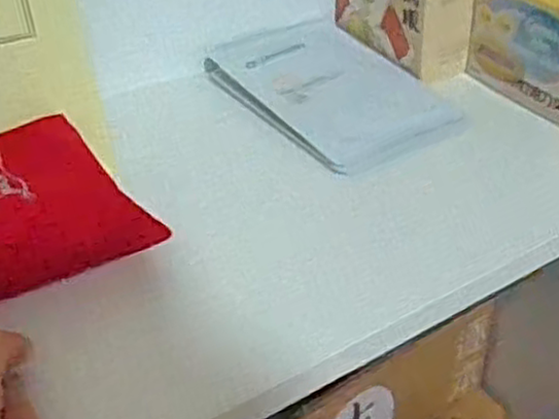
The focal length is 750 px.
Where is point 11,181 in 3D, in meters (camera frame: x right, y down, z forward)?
(-0.125, -0.014, 0.370)

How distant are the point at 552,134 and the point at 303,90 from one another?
16.6 cm

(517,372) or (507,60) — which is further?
(517,372)

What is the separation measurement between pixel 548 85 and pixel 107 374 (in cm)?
31.6

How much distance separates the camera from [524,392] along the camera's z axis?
652 mm

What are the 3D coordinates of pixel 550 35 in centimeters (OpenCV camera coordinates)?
(16.9, -10.9, 45.4)

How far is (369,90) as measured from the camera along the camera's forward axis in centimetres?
49.9

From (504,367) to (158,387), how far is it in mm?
412

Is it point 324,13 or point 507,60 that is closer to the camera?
point 507,60

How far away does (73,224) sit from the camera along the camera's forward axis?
0.37 meters

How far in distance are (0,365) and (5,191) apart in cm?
10.4

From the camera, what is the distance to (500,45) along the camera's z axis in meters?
0.49

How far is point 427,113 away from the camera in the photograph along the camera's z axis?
48.1 centimetres

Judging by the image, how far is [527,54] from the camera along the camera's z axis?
18.69 inches

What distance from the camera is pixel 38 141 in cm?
39.5

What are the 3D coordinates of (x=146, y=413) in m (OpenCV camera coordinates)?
(-0.057, 0.088, 0.340)

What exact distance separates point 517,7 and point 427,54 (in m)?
0.07

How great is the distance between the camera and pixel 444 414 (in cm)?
68.7

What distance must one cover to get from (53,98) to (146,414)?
173 mm

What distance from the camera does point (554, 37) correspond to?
452mm

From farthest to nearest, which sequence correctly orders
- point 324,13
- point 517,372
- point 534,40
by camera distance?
point 517,372
point 324,13
point 534,40

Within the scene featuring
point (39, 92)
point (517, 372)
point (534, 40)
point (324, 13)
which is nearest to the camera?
point (39, 92)
